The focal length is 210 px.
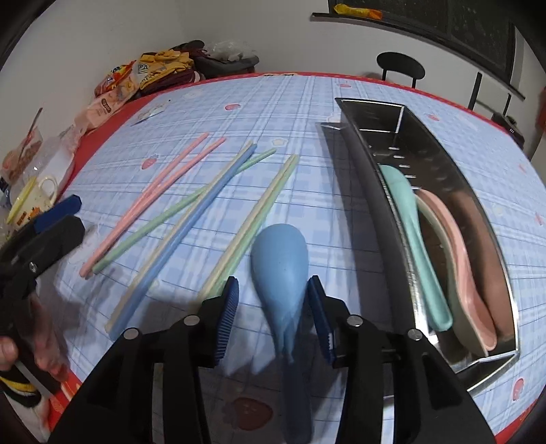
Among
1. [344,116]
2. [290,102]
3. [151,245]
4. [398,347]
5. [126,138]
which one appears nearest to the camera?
[398,347]

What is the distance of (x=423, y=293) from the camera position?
107 millimetres

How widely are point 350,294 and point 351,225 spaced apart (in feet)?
0.178

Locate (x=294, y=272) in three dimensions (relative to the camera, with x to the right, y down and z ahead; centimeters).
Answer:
(1.3, 2.6, 11.7)

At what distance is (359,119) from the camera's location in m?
0.212

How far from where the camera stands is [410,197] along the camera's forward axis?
0.134 metres

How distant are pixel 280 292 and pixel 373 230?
0.285ft

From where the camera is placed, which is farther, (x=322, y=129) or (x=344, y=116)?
(x=322, y=129)

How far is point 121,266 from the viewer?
0.498 ft

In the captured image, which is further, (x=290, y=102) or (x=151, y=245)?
(x=290, y=102)

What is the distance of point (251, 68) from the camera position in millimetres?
848

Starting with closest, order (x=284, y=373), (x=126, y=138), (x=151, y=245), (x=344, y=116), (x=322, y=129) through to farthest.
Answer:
(x=284, y=373), (x=151, y=245), (x=344, y=116), (x=322, y=129), (x=126, y=138)

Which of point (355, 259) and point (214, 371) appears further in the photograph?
point (355, 259)

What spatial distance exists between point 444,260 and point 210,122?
12.86 inches

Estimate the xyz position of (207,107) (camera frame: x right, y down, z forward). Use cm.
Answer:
(-11.3, -21.1, 31.5)

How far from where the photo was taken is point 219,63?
2.315ft

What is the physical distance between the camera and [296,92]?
30.9cm

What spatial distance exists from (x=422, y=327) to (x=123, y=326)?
19.2cm

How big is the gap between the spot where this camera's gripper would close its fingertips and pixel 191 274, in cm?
6.1

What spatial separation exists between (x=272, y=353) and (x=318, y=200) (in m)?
0.119

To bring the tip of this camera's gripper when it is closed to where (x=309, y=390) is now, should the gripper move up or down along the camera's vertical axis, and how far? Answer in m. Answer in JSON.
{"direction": "down", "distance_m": 0.057}

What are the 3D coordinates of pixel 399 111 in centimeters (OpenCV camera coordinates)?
(15.7, -14.2, 19.3)

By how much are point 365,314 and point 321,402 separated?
61 mm

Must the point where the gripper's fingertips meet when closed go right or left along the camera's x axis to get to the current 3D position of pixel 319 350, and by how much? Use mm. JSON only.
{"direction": "right", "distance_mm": 27}

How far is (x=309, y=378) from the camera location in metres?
0.096

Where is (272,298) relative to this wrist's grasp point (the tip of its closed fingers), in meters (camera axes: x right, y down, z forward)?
(0.000, 0.003, -0.016)

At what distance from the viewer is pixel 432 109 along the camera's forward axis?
0.898ft
